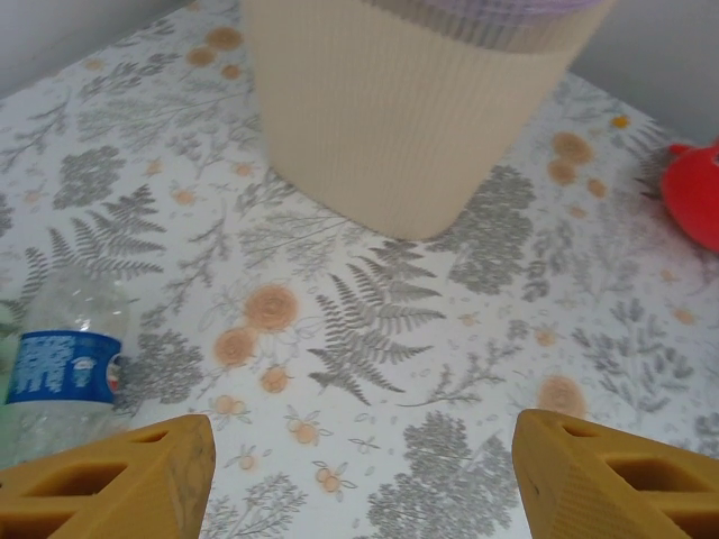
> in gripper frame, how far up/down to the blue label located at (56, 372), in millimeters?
The gripper should go 91 mm down.
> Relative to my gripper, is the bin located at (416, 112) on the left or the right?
From what I can see, right.
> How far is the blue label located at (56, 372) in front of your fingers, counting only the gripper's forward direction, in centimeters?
Something like 13.2 cm.
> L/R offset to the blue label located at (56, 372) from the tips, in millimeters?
Something like 176 mm to the left.
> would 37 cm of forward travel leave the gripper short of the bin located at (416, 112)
no
